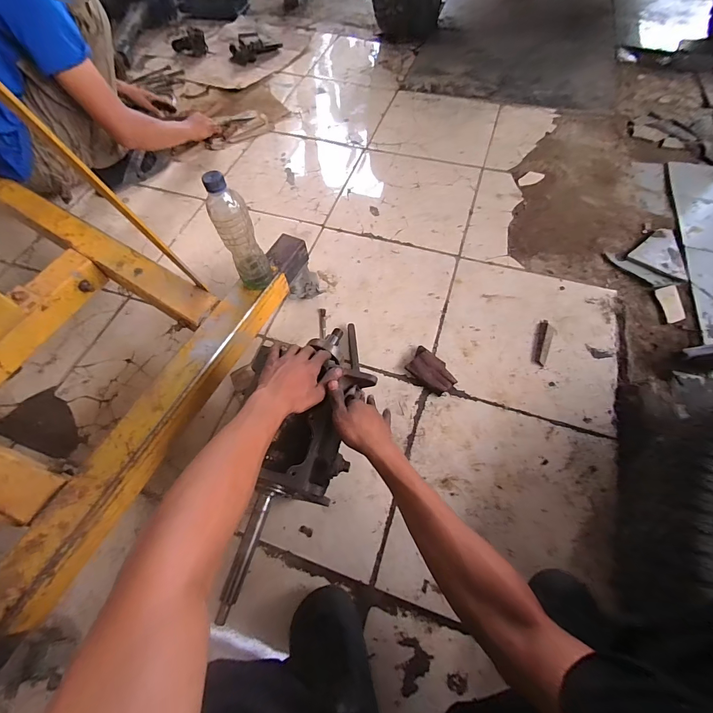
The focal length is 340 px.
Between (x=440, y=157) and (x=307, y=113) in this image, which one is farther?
(x=307, y=113)

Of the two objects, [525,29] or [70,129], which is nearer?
[70,129]

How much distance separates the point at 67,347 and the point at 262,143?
891 mm

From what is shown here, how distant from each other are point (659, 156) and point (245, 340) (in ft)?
4.636

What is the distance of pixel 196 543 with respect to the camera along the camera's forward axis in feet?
0.825

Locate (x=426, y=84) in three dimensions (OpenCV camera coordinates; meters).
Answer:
(0.276, -1.069, 1.354)

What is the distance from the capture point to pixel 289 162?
1148mm

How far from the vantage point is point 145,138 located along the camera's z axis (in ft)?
3.133

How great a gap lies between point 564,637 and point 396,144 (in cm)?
129.7

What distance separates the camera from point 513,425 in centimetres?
71.1

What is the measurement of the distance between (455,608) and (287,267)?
2.135 feet

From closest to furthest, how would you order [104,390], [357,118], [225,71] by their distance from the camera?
[104,390] < [357,118] < [225,71]

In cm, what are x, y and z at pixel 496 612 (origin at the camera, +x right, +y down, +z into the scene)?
(14.1, 25.7, 34.7)

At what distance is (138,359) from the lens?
2.639ft

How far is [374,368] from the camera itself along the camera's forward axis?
790mm

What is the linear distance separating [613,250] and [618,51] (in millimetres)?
1208

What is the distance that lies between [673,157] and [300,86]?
1.332 meters

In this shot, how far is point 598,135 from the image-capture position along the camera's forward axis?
1140 mm

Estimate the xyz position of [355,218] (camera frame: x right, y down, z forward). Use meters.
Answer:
(-0.003, -0.408, 1.022)

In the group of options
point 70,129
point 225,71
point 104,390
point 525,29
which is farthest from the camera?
point 525,29

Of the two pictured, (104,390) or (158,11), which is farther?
(158,11)

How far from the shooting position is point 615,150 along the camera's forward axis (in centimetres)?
109.0

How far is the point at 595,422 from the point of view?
712mm
